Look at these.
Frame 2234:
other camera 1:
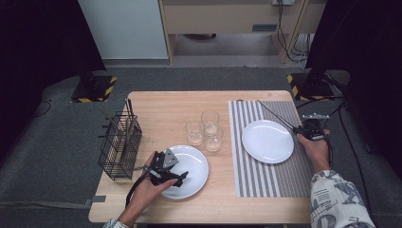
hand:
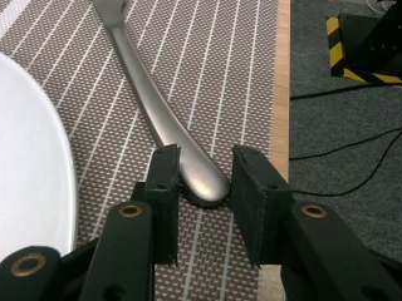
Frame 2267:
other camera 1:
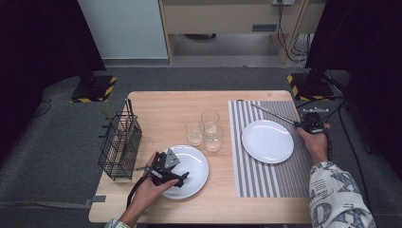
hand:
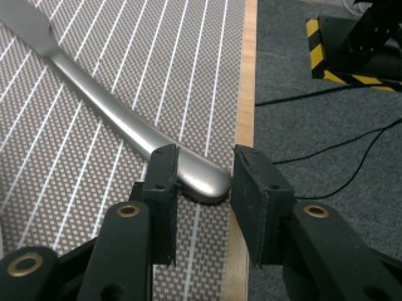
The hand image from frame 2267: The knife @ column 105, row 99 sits 0.126m from the camera.
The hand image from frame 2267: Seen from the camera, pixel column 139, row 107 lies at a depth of 0.133m.
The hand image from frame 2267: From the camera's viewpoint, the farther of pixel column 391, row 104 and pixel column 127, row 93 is pixel column 391, row 104.
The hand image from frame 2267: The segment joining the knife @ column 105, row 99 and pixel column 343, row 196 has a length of 0.819m.
